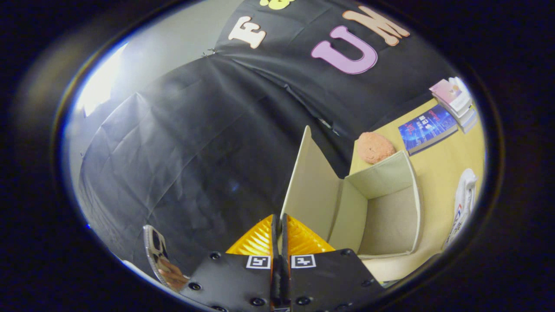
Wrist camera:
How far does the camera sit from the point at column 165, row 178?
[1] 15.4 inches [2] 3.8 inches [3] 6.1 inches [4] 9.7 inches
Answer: 1
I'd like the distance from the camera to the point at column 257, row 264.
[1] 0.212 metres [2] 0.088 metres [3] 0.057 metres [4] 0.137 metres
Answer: 3
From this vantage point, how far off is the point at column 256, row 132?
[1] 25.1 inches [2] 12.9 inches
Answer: 1
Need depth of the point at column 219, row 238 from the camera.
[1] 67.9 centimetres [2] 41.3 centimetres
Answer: 2
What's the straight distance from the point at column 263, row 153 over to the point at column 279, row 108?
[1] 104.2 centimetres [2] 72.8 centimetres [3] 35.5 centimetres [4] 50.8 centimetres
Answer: 3
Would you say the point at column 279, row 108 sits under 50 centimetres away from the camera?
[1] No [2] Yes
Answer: 1
